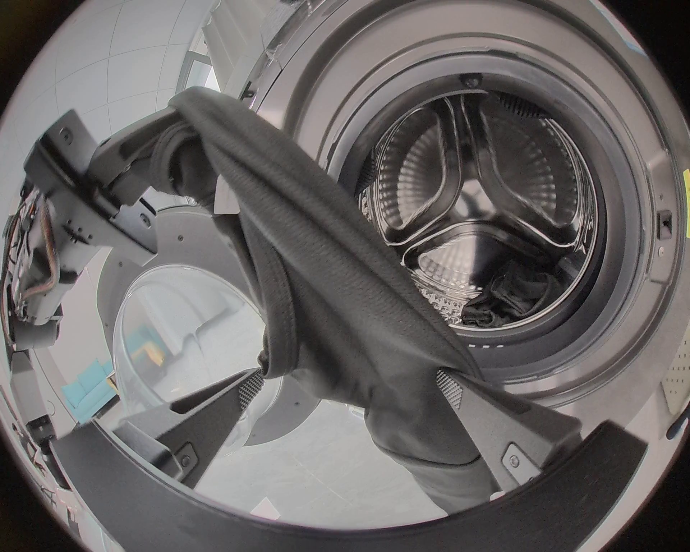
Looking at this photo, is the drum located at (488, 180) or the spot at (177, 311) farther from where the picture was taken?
The drum located at (488, 180) sits farther back.
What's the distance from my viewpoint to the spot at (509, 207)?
27.9cm.
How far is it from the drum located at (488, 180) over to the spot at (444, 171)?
roughly 9.2cm
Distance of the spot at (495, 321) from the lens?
I'd estimate 21.8cm.
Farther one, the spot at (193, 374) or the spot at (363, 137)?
My answer is the spot at (193, 374).
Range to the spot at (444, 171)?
About 32.9cm from the camera.
